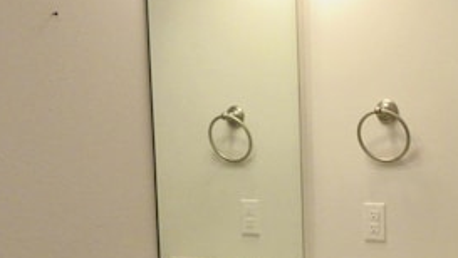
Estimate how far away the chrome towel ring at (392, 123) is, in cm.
216.2
